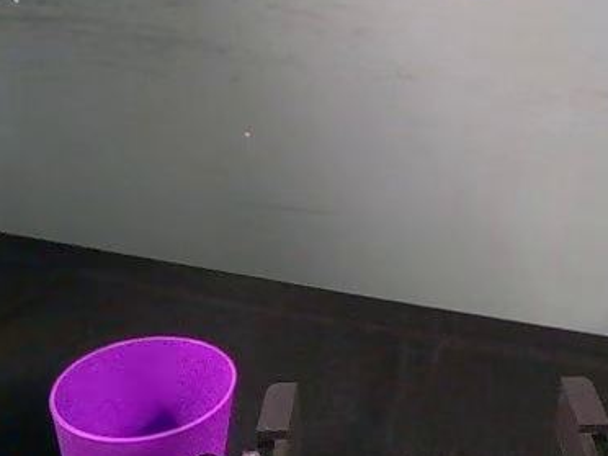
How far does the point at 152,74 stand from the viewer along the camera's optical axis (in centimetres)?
81.5

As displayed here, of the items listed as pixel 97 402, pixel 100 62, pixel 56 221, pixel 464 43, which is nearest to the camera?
pixel 97 402

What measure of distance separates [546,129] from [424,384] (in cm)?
40.9

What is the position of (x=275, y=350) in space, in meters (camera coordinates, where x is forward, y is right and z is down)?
(0.428, -0.017, 0.078)

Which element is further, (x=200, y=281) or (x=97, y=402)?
(x=200, y=281)

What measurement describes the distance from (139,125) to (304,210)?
23.9cm

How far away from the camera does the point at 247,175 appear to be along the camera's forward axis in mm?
821

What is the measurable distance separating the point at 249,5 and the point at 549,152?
1.276 feet

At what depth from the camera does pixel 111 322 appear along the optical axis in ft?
1.492

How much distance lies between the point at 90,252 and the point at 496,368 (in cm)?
32.9

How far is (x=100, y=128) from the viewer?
86.2 cm

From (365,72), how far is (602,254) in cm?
34.7

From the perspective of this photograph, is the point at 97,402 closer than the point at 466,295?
Yes

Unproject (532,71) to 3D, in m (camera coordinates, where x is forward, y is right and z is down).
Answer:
(0.673, 0.251, -0.172)

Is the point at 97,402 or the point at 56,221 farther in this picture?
the point at 56,221

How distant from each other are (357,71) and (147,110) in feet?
0.911

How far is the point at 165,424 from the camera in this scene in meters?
0.284

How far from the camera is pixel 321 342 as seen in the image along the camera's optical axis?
0.439m

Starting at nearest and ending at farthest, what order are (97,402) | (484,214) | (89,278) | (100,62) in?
(97,402), (89,278), (484,214), (100,62)

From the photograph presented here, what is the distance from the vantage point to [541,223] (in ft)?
2.385

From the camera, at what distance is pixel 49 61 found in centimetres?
85.3

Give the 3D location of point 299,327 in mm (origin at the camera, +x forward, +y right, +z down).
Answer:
(453, -2, 67)

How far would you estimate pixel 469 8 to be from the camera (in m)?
0.672
